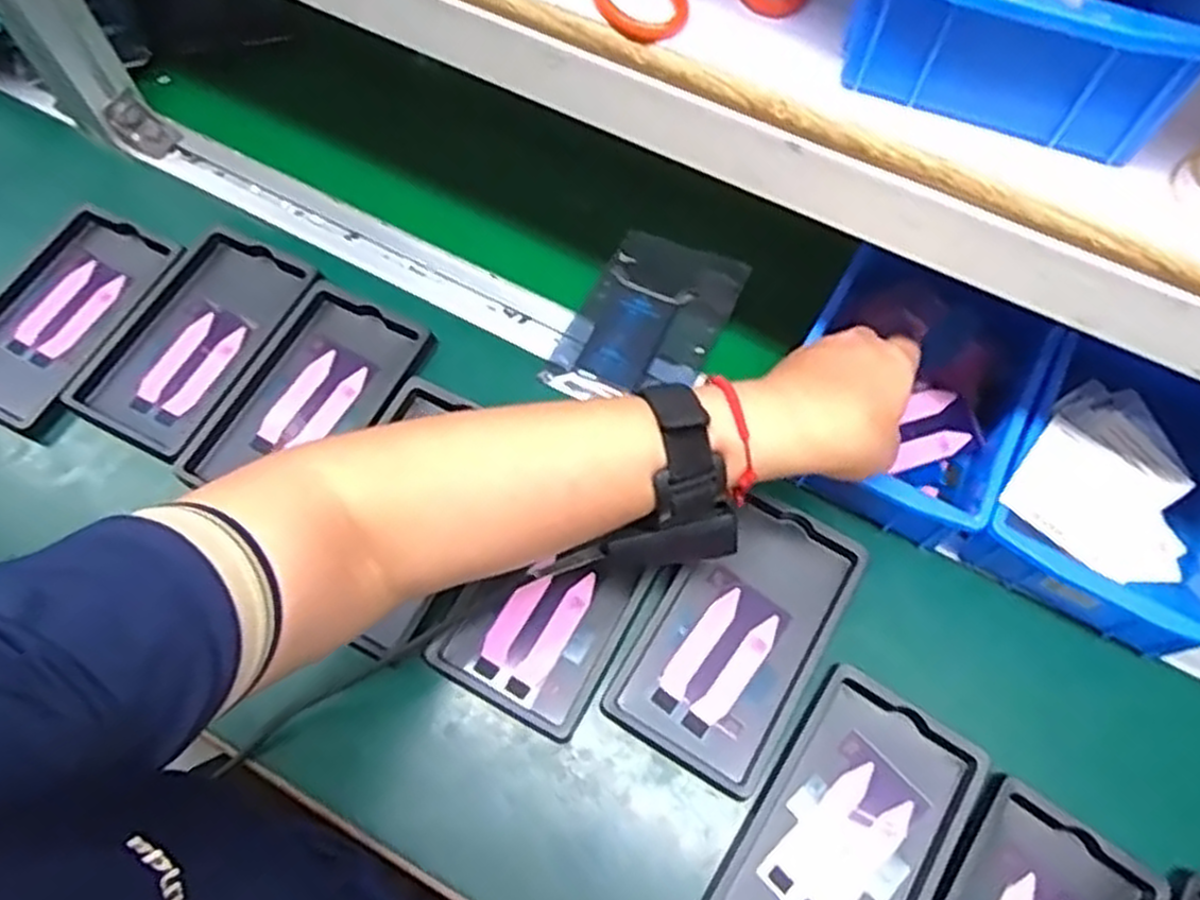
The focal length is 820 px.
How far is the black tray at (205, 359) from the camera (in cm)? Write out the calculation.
Edge pixels: (261, 245), (115, 434)
Physical size: about 16.1 cm
Size in pixels = sqrt((261 - 115)^2 + (434 - 245)^2) = 239 px
Depth = focal length * physical size / size in pixels = 820 * 16.1 / 239 = 55.2 cm
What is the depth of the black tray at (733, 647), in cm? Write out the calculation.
Edge pixels: (814, 521), (672, 757)
Physical size: about 15.9 cm
Size in pixels = sqrt((814 - 672)^2 + (757 - 521)^2) = 275 px
Depth = focal length * physical size / size in pixels = 820 * 15.9 / 275 = 47.4 cm
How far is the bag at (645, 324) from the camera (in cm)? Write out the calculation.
Edge pixels: (668, 239), (585, 398)
Physical size: about 12.2 cm
Size in pixels = sqrt((668 - 585)^2 + (398 - 239)^2) = 179 px
Depth = focal length * physical size / size in pixels = 820 * 12.2 / 179 = 55.9 cm
